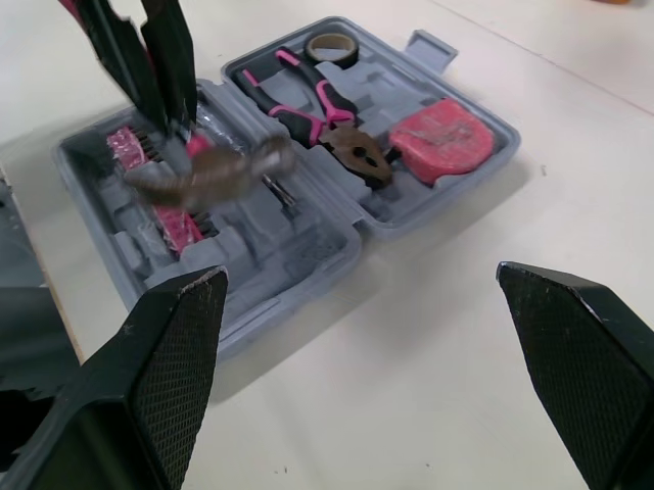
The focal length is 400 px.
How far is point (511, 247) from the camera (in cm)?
22.7
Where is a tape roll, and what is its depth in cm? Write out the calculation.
Position in the image: (337, 48)
Edge pixels: (306, 43), (358, 54)
Apparent span = √((358 - 306)² + (54 - 43)²) = 53 px
True span ≈ 4.4 cm
Distance = focal length · true span / apparent span = 400 · 4.4 / 53 = 33.2 cm
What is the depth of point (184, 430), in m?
0.07
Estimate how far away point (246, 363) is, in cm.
20.0
